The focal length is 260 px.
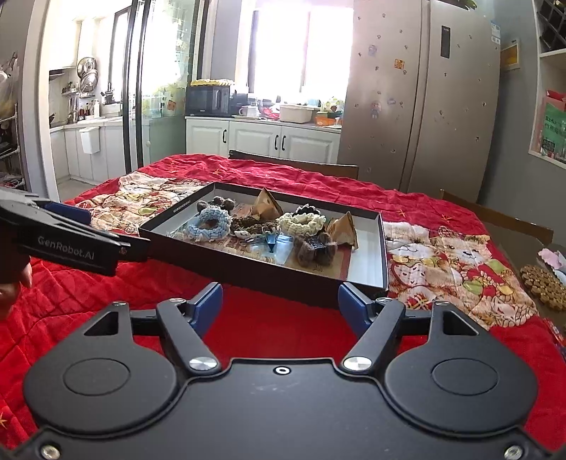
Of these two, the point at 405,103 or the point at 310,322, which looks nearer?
the point at 310,322

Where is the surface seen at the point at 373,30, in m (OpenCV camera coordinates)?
(0.507, -1.057, 1.098)

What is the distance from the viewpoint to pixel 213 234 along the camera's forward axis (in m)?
0.366

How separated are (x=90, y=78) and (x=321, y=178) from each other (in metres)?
3.993

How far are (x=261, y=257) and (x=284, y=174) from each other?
37.7 cm

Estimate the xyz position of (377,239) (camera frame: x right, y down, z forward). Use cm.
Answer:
(14.9, 2.5, 39.1)

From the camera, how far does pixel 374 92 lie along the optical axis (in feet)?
4.125

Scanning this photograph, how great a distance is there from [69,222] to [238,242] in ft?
0.863

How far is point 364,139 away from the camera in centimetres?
138.6

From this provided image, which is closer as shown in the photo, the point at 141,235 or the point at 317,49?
the point at 141,235

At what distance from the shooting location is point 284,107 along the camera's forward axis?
1863 millimetres

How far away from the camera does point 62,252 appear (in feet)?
0.318

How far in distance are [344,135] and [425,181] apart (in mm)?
543

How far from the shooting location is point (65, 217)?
189 mm

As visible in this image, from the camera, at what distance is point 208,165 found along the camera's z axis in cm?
72.2

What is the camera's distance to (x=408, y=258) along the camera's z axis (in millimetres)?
375
